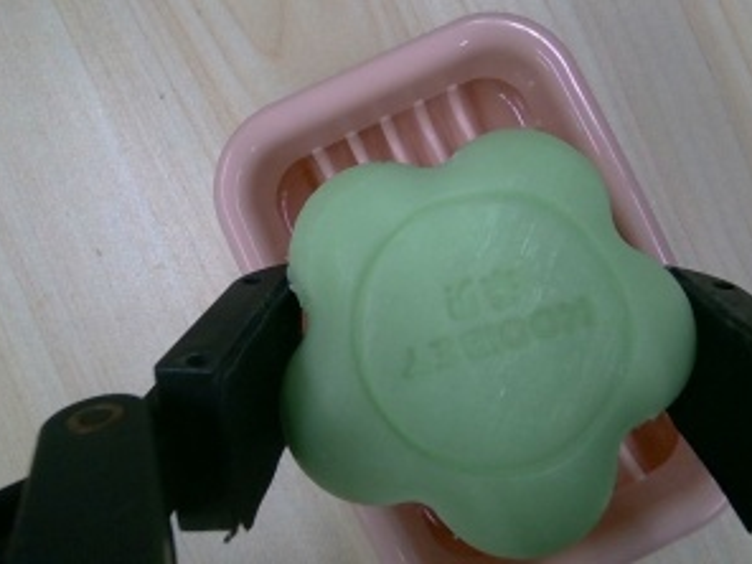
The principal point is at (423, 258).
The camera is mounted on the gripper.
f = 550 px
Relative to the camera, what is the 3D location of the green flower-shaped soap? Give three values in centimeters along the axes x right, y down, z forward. (0.9, 1.2, 7.1)
